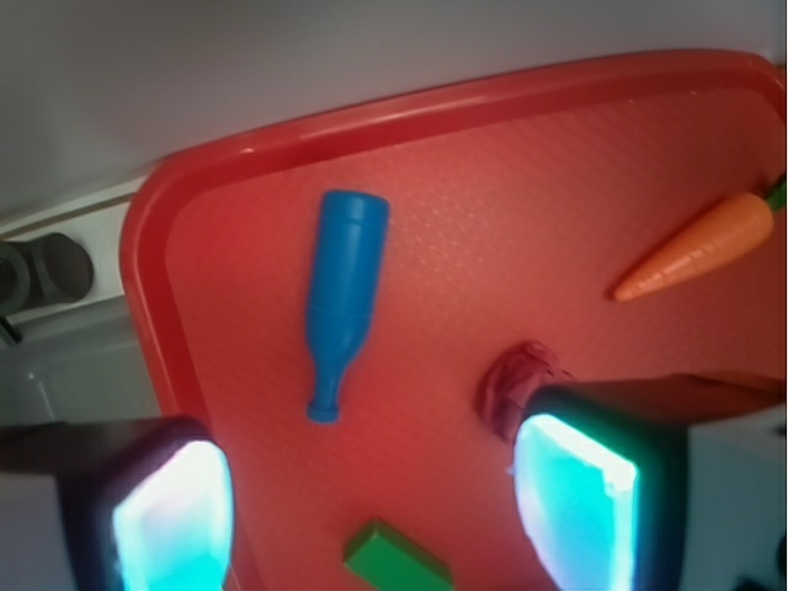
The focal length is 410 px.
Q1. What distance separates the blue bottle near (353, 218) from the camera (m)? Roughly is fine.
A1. Depth: 0.18 metres.

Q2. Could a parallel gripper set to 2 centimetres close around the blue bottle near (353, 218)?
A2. nope

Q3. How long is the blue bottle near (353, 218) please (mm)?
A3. around 114 millimetres

